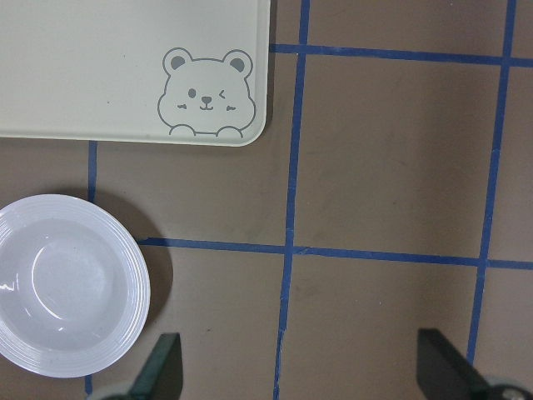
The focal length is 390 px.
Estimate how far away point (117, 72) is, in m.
0.453
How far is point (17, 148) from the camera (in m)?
0.467
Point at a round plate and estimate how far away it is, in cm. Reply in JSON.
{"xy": [75, 282], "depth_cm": 47.7}
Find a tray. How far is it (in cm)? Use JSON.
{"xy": [163, 71], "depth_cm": 45.2}
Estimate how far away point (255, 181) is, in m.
0.466
